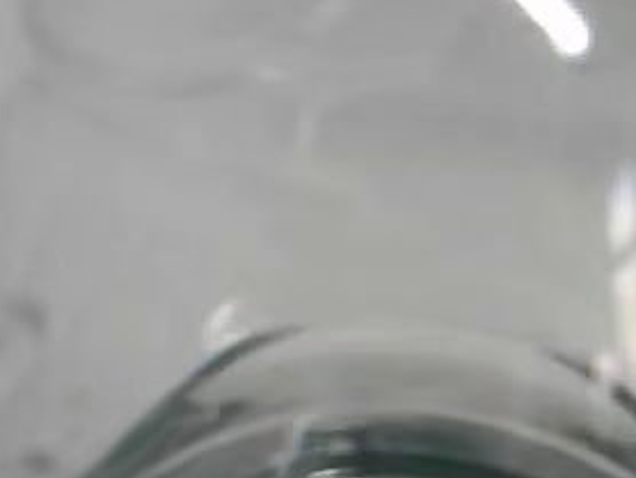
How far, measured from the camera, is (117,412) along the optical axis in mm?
280

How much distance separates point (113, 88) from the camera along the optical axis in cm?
46.2

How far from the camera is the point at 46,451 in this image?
266 millimetres

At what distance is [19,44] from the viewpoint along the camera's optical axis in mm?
491

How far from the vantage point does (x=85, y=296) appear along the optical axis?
334 mm

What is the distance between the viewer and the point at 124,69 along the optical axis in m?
0.473

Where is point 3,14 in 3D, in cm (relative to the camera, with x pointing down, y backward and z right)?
(-10.0, -52.2, -14.1)

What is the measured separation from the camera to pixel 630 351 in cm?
31.6

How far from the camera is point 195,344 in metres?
0.311

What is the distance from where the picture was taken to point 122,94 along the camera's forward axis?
459 millimetres
